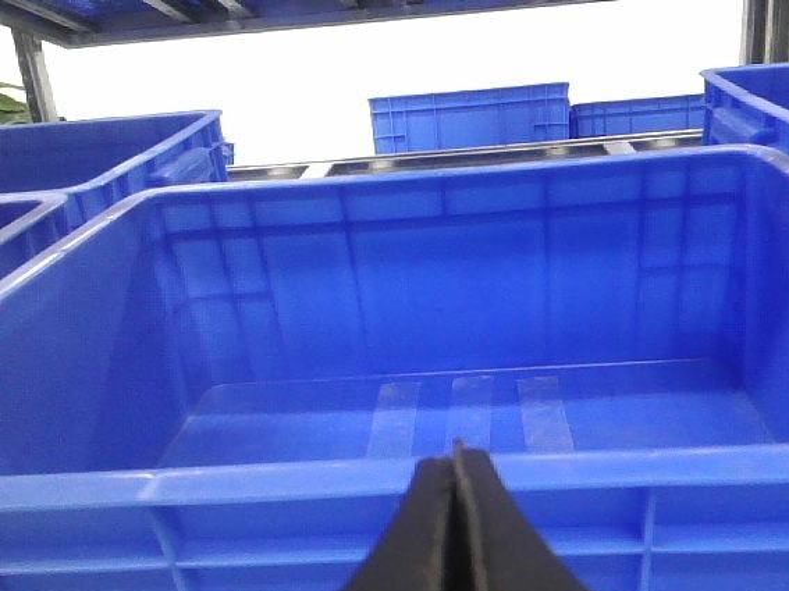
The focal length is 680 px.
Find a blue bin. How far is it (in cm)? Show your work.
Pixel: (521, 114)
Opposite edges: (372, 127), (568, 110)
Apparent size = √((568 − 372)² + (127 − 110)²) = 197 px
Real size ≈ 42.9 cm
Distance from the camera = focal length × real size ÷ apparent size = 680 × 42.9 ÷ 197 = 148.1 cm
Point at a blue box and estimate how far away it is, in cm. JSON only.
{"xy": [650, 114], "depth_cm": 182.9}
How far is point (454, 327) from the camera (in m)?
0.515
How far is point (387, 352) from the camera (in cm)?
52.6
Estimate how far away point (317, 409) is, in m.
0.507
